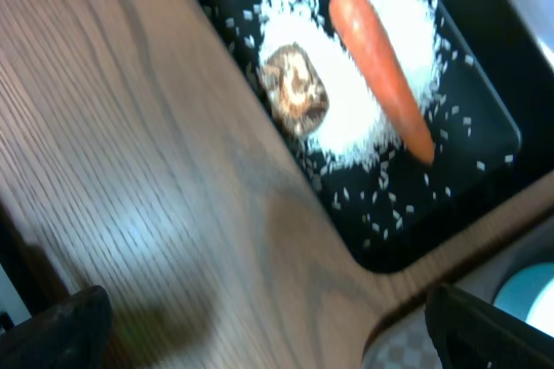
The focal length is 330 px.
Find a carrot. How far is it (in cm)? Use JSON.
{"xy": [355, 19], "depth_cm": 22.8}
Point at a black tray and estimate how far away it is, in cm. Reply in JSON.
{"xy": [533, 113], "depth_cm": 24.6}
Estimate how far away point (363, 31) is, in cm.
22.8
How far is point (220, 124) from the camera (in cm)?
24.8
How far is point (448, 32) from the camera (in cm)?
26.2
